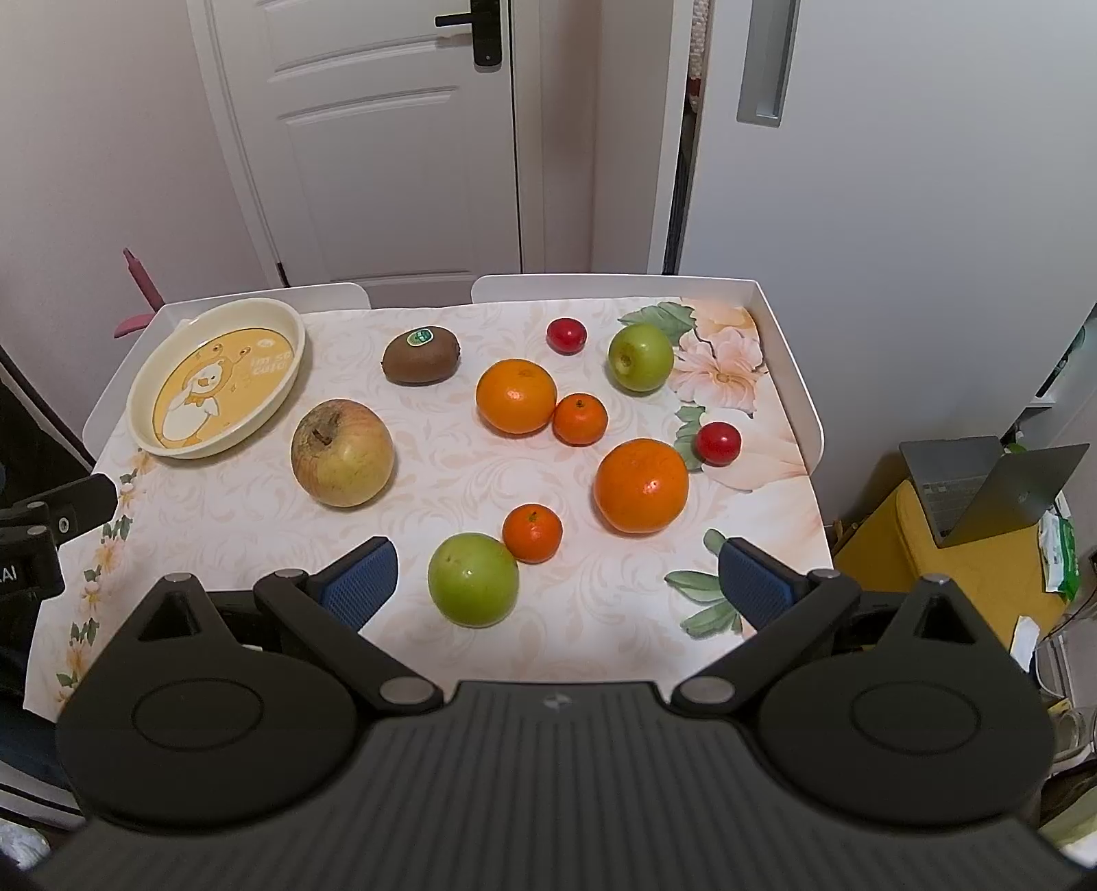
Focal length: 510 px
The depth of the big yellowish apple is 28.9 centimetres.
The kiwi is approximately 6.1 centimetres in width.
Straight-line distance, the big yellowish apple located at (341, 453) to the kiwi located at (420, 355): 11.0 centimetres.
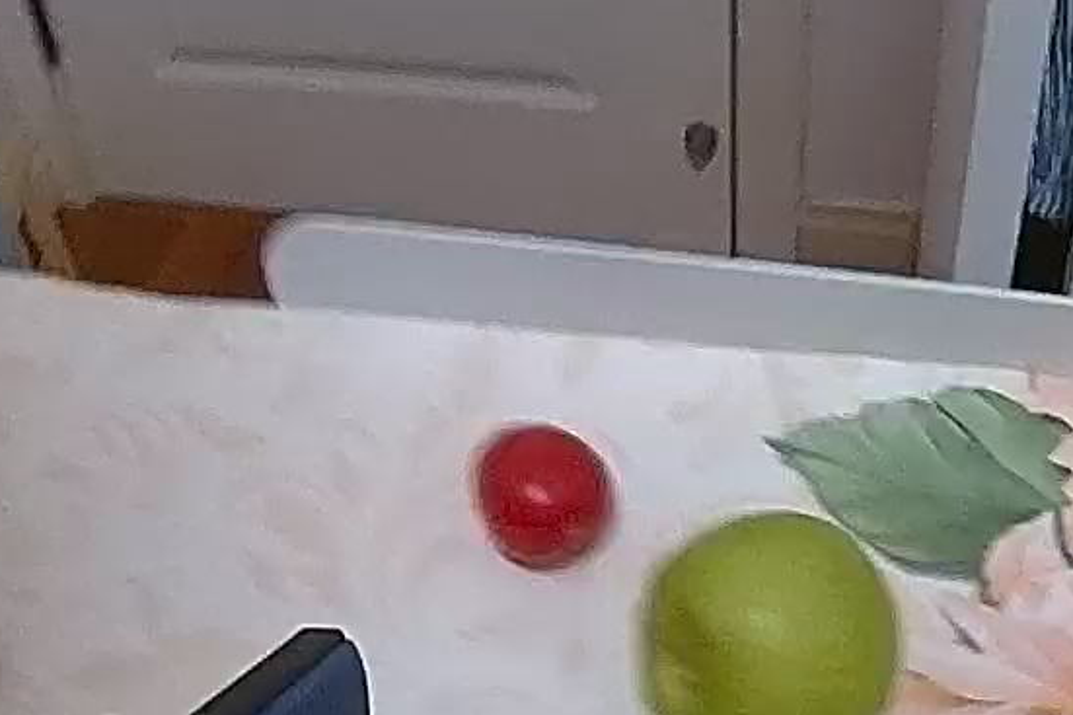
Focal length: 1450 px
The depth of the green apple is 24.3 centimetres.
The small red fruit is approximately 3.0 centimetres in width.
Straight-line distance, the green apple located at (770, 647) to the small red fruit located at (540, 491): 7.2 centimetres.
